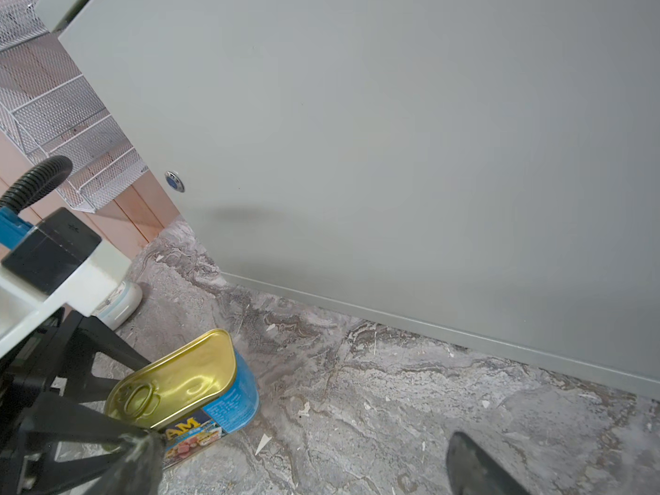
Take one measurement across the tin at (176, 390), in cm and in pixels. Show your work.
Real size: about 6.6 cm
Edge pixels: (159, 359), (207, 446)
Size in the image = sqrt((207 - 159)^2 + (446 - 359)^2) = 99 px
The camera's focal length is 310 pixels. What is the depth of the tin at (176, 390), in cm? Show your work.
Distance = focal length * real size / size in the image = 310 * 6.6 / 99 = 20.7 cm
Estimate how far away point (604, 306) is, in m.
0.185
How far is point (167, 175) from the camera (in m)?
0.365
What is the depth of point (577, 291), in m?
0.189
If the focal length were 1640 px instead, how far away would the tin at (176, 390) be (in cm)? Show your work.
Distance = focal length * real size / size in the image = 1640 * 6.6 / 99 = 109.3 cm
